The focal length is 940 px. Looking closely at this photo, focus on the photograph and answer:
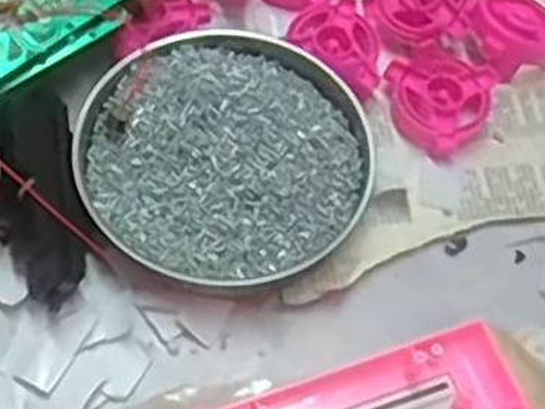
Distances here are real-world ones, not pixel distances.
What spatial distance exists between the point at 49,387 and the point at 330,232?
0.14 meters

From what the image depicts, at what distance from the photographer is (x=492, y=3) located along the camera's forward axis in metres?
0.50

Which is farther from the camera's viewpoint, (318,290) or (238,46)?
(238,46)

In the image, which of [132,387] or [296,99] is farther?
[296,99]

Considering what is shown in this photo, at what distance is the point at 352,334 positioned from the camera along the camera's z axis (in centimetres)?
43.4

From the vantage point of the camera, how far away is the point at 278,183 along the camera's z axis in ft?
1.44

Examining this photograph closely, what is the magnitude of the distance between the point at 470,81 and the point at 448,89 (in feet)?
0.05

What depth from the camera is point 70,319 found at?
1.341 feet

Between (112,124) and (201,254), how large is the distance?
0.08 meters

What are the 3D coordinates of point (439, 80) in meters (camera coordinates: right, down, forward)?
(0.083, -0.062, 0.476)

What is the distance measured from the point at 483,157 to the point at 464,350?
125 millimetres

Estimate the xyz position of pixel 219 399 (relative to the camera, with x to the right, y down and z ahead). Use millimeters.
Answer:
(-22, 80, 385)

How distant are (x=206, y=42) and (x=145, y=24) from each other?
3.3cm

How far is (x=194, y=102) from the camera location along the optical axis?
45.0 cm

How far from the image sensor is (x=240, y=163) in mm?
444

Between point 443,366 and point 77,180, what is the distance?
0.18 metres

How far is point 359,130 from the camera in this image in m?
0.45

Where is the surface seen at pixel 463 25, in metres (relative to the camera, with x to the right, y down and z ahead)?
(0.097, -0.091, 0.487)

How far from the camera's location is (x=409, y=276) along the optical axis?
44.7cm

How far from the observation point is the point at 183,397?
0.38m
